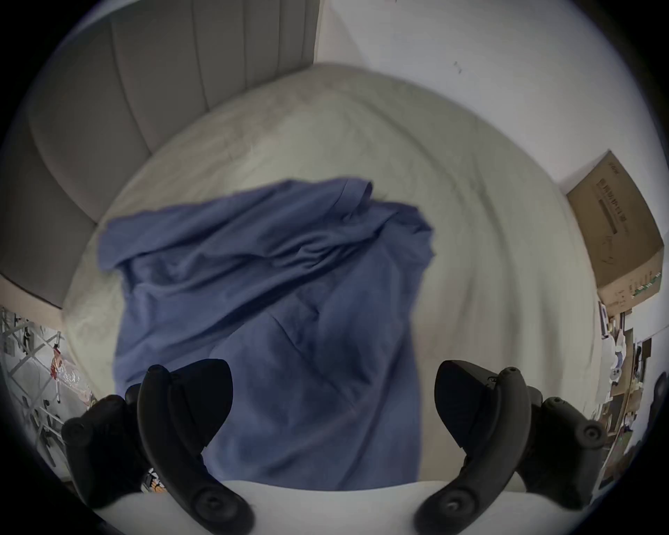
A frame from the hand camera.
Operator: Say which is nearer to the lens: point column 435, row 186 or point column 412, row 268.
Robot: Point column 412, row 268.
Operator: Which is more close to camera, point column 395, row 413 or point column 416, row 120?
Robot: Point column 395, row 413.
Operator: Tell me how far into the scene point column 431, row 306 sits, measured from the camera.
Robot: Approximately 17.4 cm.
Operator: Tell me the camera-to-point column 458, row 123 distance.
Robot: Approximately 39.7 cm.
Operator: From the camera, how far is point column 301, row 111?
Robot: Approximately 29.1 cm.
